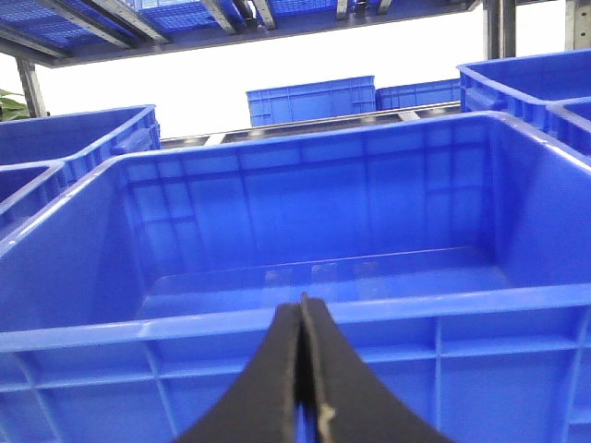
Which object has the greater depth, point x=460, y=304 or point x=334, y=272?

point x=334, y=272

Please report the distance between the lens and point x=324, y=186. Measure in mm. Leave out the unit.

513

What depth does the camera see point x=370, y=282 at? Measure in mm. Leave out the unit.

504

Tell me how far into the scene point x=379, y=214 sits, measured from the camera. Measure in mm. Leave out the unit.

526

Estimate how far from the lens point x=483, y=288 is. Measure in mm. Leave out the unit.

473

Estimate depth: point x=396, y=208. Measure in mm. Leave out the unit.

522

